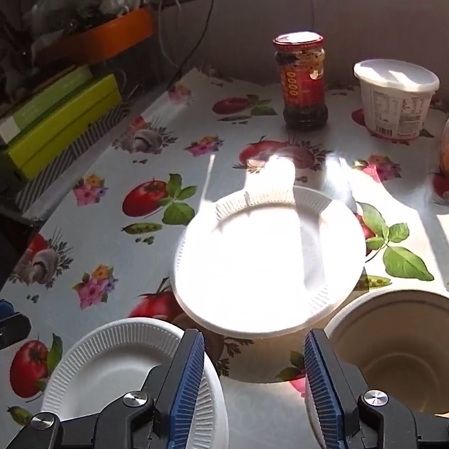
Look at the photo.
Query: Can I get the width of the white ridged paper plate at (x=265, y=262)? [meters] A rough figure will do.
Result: ~0.17 m
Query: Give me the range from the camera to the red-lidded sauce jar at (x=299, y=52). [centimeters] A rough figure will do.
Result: ~33 cm
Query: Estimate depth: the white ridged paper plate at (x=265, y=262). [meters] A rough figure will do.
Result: ~0.29 m
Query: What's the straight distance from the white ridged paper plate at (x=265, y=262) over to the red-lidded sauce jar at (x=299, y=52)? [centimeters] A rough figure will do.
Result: ~27 cm
